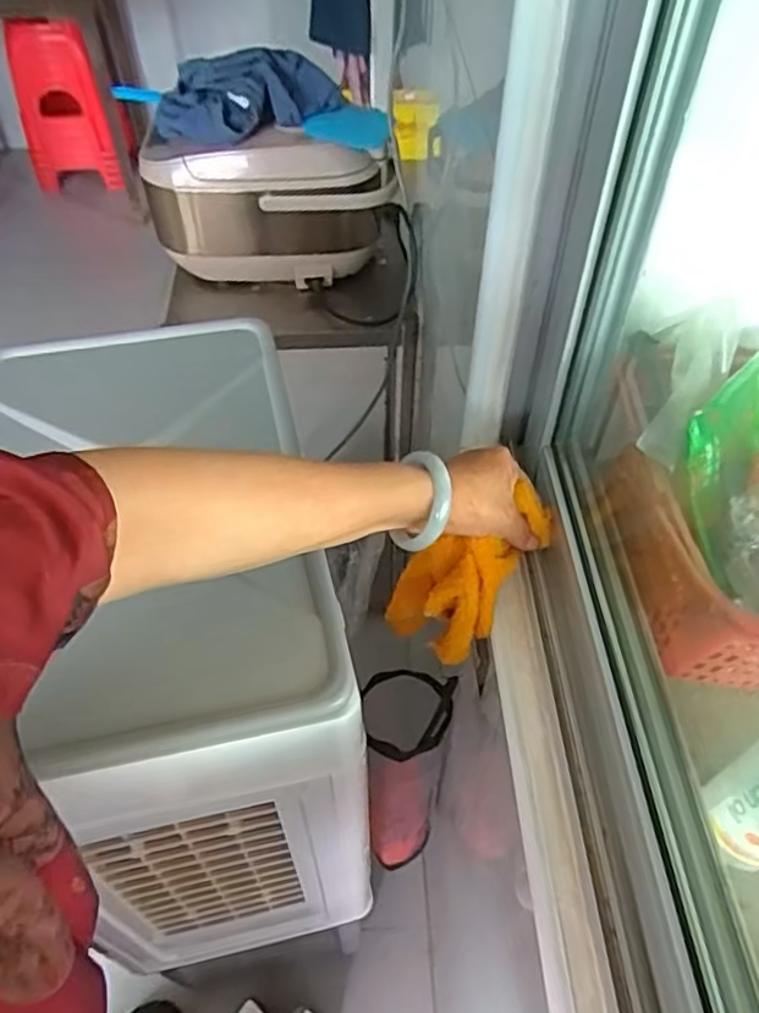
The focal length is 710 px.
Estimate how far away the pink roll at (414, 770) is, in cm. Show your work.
Edge pixels: (410, 668), (384, 870)
True size ≈ 24.3 cm
Size in pixels = √((410 − 384)² + (870 − 668)²) = 204 px
Depth = focal length × true size ÷ size in pixels = 710 × 24.3 ÷ 204 = 84.6 cm
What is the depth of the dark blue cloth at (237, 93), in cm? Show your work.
Edge pixels: (151, 124), (339, 89)
True size ≈ 27.1 cm
Size in pixels = √((339 − 151)² + (124 − 89)²) = 191 px
Depth = focal length × true size ÷ size in pixels = 710 × 27.1 ÷ 191 = 100.7 cm
